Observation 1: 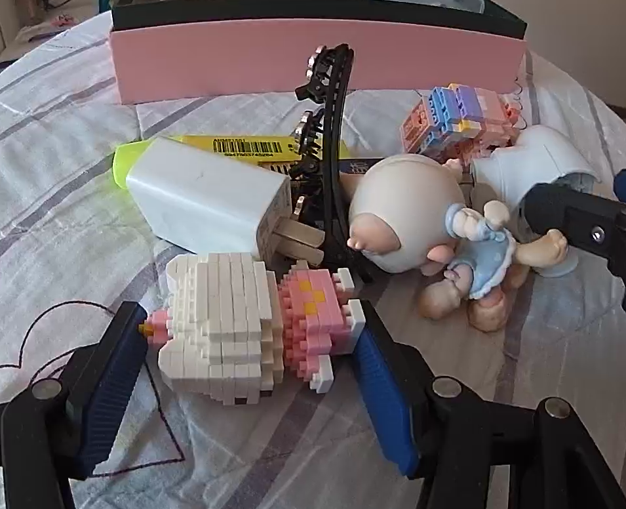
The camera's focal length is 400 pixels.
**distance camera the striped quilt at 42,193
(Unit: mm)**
146 mm

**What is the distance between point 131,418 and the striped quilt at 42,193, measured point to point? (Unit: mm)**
110 mm

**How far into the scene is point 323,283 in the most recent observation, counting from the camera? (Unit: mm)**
115 mm

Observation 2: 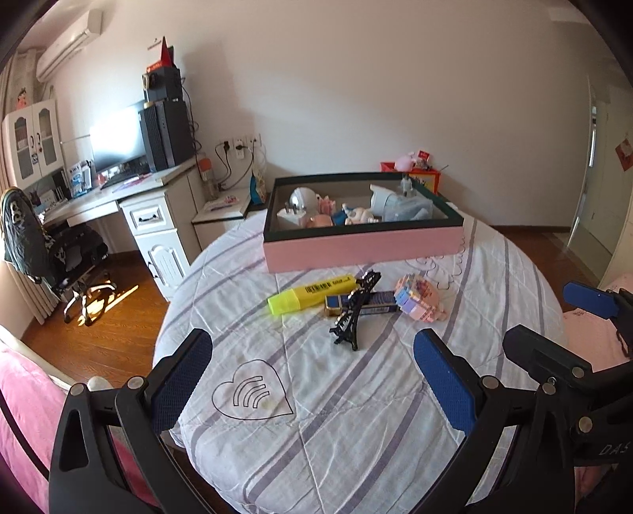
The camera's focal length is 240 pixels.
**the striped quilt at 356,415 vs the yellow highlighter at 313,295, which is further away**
The yellow highlighter

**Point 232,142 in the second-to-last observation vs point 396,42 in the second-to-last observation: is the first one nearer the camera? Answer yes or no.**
Yes

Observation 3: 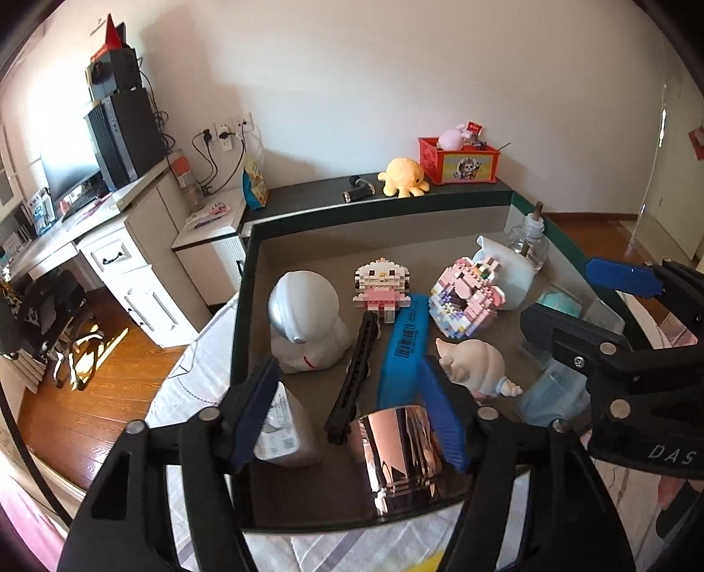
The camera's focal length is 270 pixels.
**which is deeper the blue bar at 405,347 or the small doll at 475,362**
The blue bar

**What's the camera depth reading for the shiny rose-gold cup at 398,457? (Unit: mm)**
107 mm

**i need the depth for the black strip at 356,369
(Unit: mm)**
167 mm

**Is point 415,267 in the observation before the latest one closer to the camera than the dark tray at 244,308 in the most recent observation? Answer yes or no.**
No

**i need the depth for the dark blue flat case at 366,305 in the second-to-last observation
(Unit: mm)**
245 mm

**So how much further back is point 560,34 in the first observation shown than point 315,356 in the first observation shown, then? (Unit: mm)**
1488 mm

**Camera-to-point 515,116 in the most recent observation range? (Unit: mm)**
1011 mm

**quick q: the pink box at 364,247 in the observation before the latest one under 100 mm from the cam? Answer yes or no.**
No

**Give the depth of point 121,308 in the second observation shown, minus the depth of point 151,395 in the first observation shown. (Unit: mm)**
1153 mm

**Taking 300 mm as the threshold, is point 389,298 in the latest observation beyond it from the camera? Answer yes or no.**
No

